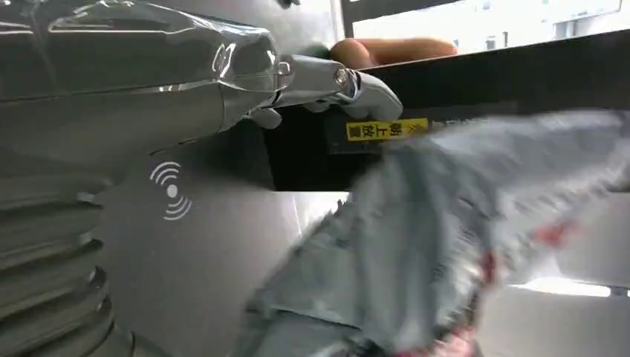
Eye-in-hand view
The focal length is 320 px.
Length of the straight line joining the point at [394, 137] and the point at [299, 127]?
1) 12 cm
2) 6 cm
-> 1
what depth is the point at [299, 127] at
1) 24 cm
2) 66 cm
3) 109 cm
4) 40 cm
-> 4
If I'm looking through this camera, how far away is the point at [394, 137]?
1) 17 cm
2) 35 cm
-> 2
